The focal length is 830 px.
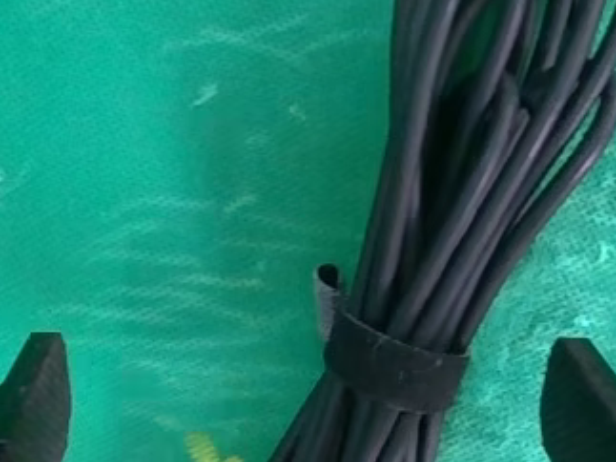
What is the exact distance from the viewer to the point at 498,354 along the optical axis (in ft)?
0.571

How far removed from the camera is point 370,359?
15.0 centimetres

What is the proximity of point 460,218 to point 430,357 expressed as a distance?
2.5cm

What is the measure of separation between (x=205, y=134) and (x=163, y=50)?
0.060 ft

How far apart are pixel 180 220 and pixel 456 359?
6.3 cm

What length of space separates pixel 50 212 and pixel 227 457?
0.066 metres

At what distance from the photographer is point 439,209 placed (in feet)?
0.500

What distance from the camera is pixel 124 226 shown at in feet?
0.572

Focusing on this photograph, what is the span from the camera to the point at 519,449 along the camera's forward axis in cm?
17.7

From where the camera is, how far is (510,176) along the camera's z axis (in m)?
0.148

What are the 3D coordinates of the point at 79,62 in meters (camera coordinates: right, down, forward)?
(-0.046, -0.034, 0.170)

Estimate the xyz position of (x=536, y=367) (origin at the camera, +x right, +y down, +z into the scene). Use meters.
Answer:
(0.048, 0.029, 0.174)

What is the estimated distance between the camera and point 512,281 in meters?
0.172

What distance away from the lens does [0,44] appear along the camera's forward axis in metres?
0.170

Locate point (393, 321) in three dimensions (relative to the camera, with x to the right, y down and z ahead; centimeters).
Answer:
(1.6, 1.7, 15.3)

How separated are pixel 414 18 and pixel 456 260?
43mm

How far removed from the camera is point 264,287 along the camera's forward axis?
0.573ft

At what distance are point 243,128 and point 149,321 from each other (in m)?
0.046
